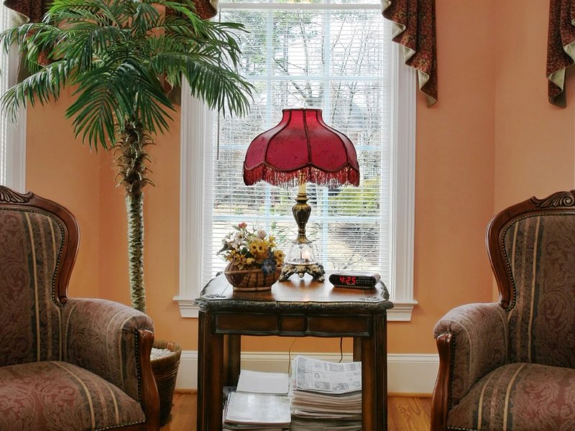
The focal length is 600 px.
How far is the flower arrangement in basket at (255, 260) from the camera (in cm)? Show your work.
Endpoints: (243, 221), (243, 290)
Physical size: about 25.8 cm
Apparent size = 290 - 221 = 69 px
Depth = focal length * physical size / apparent size = 600 * 25.8 / 69 = 224.3 cm
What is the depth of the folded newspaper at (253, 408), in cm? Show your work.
Endpoints: (223, 410), (291, 413)
Physical size: about 26.8 cm
Apparent size = sqrt((291 - 223)^2 + (413 - 410)^2) = 68 px
Depth = focal length * physical size / apparent size = 600 * 26.8 / 68 = 236.5 cm
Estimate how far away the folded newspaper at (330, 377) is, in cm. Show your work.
Endpoints: (291, 372), (361, 379)
Physical size: about 29.9 cm
Apparent size = sqrt((361 - 291)^2 + (379 - 372)^2) = 70 px
Depth = focal length * physical size / apparent size = 600 * 29.9 / 70 = 256.3 cm
